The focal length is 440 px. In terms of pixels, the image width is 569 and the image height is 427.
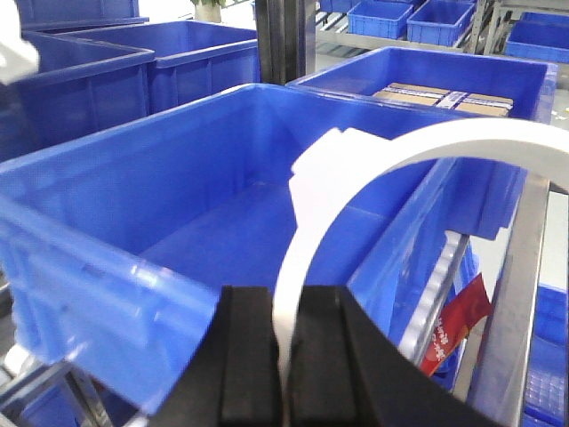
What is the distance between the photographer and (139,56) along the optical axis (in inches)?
27.89

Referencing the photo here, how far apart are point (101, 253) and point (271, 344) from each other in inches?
8.40

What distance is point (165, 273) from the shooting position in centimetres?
25.9

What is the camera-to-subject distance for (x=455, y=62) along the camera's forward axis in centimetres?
90.9

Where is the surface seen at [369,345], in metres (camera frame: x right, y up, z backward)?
(0.017, -0.029, -0.086)

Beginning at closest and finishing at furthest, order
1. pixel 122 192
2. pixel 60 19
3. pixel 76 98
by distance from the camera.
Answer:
pixel 122 192
pixel 76 98
pixel 60 19

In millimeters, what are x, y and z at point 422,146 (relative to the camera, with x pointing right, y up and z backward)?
(35, 13, -110)

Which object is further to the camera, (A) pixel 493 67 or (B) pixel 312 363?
(A) pixel 493 67

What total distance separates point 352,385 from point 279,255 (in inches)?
18.20

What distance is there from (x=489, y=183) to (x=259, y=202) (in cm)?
31.1

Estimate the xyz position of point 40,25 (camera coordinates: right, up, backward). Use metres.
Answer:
(-0.537, 0.381, -0.995)

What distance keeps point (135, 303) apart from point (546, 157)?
23.4 centimetres

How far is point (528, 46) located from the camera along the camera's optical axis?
7.829 ft

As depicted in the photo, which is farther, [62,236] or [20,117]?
[20,117]

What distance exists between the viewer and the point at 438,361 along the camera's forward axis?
2.639 ft

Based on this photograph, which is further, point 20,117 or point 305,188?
point 20,117

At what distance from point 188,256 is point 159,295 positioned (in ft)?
0.842

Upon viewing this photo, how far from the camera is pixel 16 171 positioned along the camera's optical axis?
0.374m

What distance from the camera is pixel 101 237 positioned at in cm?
46.7

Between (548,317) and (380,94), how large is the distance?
2.350ft

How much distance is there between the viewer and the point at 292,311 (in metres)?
0.102

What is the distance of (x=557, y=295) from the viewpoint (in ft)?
3.525

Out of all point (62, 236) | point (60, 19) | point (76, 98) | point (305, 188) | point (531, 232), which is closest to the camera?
point (305, 188)
